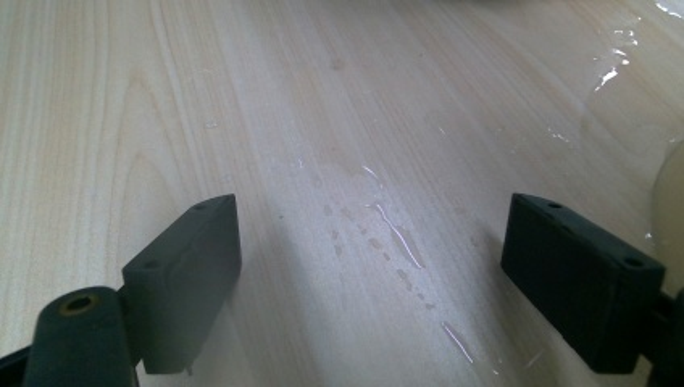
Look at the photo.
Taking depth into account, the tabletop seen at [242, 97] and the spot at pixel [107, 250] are 7 cm apart.
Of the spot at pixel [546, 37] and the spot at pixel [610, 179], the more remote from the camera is the spot at pixel [546, 37].
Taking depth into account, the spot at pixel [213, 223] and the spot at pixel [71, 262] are 6 cm apart.
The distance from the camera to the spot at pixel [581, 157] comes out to 12 cm.
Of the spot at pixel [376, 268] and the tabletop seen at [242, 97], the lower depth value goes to the spot at pixel [376, 268].
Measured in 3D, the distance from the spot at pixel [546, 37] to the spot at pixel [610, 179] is 7 cm.
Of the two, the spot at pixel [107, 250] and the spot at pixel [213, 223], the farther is the spot at pixel [107, 250].
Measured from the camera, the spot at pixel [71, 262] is 10 cm away.
